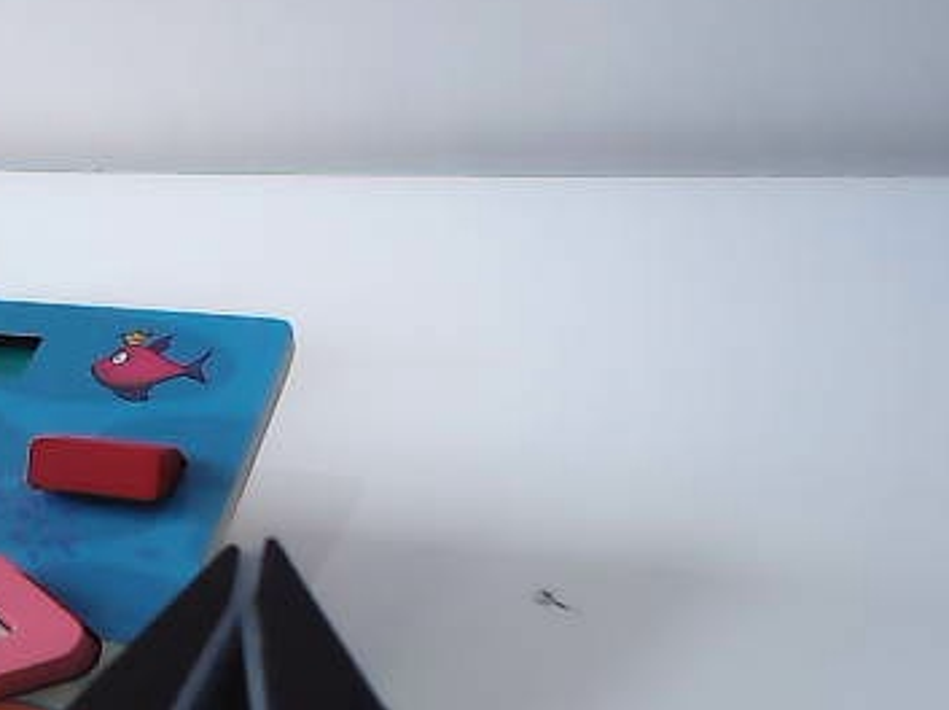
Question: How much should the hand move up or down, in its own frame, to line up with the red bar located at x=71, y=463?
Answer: 5.2 centimetres down

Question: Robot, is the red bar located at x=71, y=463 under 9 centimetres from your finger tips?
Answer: No

